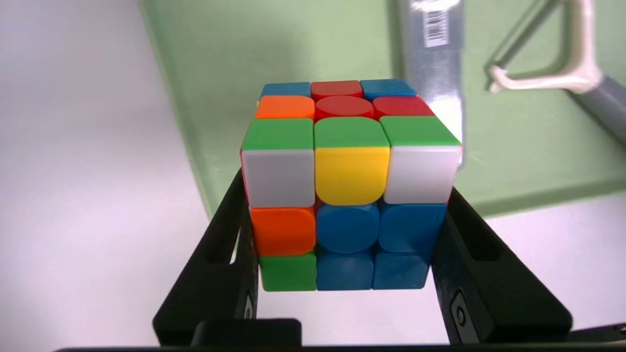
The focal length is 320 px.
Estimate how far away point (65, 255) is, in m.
0.24
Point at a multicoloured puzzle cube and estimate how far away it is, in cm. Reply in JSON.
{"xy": [350, 150], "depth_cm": 8.5}
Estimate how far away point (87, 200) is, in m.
0.23
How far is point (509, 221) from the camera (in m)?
0.25
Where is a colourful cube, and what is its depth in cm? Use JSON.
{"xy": [277, 148], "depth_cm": 8.6}
